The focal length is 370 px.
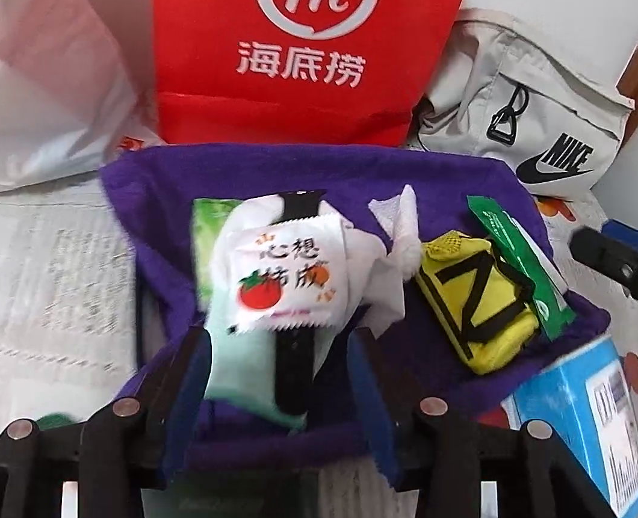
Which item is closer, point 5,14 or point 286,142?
point 5,14

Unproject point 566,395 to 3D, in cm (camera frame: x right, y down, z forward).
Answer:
(16.2, 8.9, 18.9)

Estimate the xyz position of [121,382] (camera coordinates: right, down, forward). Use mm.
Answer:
(-109, 72, 180)

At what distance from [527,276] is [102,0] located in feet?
1.400

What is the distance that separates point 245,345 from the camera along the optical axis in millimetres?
182

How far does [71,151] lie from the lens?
21.4 centimetres

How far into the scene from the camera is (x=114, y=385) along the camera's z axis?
177mm

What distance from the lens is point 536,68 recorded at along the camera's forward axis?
281 mm

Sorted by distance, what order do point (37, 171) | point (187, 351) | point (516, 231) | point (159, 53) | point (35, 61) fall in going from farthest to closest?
point (516, 231) → point (159, 53) → point (37, 171) → point (35, 61) → point (187, 351)

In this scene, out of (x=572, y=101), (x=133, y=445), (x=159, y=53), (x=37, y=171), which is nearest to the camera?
(x=133, y=445)

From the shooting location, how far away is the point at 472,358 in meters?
0.229

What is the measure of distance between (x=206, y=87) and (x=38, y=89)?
131 mm

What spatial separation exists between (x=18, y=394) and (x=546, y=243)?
0.422 metres

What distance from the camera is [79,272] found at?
0.207 m

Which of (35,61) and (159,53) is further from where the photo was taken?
(159,53)

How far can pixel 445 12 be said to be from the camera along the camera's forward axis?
0.735 feet

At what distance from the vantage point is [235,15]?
20.9 centimetres

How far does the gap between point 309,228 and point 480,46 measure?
246mm

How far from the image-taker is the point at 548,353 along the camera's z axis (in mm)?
220

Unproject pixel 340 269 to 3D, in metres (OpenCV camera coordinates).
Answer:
(0.011, 0.006, 0.191)

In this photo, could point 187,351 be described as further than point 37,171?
No

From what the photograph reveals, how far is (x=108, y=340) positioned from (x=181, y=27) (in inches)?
8.48

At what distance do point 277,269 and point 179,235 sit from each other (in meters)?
0.083
